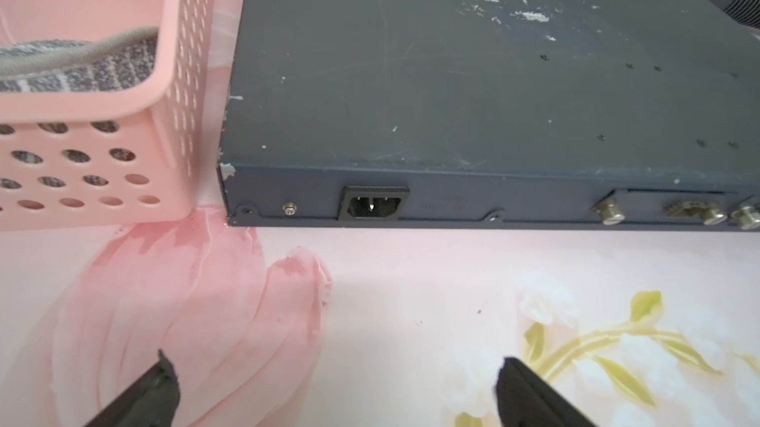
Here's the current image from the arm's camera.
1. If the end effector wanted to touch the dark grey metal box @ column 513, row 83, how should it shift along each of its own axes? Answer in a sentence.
The dark grey metal box is 10.6 cm right, 5.1 cm up and 14.4 cm forward.
